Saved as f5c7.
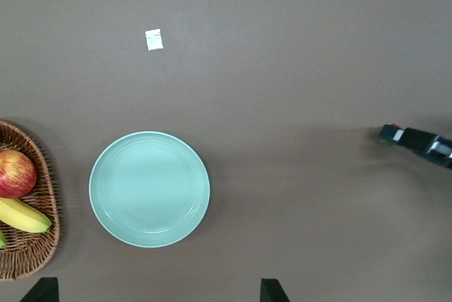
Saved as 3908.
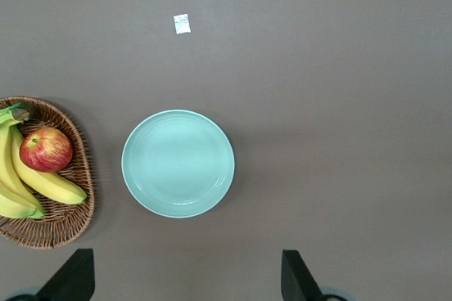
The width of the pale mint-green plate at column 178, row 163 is 19.7 cm.
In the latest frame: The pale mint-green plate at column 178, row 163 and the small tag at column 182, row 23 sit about 24.3 cm from each other.
